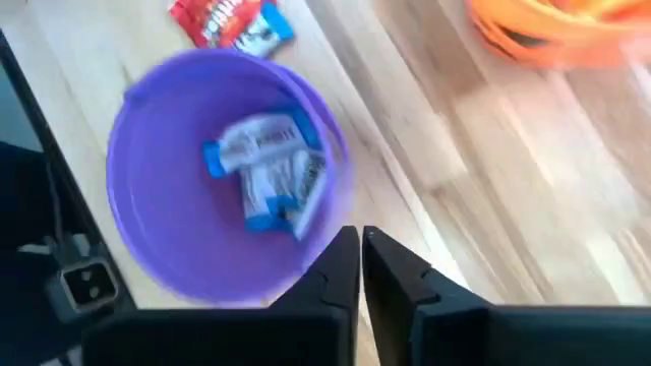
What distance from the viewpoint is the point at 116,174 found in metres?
0.20

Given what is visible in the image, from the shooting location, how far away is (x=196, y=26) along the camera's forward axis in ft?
0.99

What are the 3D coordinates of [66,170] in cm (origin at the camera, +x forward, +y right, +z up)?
(36.0, -29.3, 1.4)

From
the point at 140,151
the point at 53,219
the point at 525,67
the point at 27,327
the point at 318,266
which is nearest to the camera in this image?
the point at 318,266

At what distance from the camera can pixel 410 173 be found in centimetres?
26.7

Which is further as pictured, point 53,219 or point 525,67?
point 53,219

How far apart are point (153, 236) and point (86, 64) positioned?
252 mm

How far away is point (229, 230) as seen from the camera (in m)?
0.27

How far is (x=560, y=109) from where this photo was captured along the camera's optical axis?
0.777 feet

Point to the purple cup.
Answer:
(220, 178)

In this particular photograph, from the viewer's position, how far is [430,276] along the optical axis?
0.233ft

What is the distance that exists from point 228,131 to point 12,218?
0.25 m

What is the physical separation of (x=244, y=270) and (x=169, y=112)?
0.382ft

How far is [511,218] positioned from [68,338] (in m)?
0.40

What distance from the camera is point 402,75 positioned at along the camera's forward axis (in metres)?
0.26

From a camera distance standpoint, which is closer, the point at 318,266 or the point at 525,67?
the point at 318,266

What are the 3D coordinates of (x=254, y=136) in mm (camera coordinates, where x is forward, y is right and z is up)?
(254, -59, 35)

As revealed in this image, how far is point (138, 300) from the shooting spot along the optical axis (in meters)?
0.35
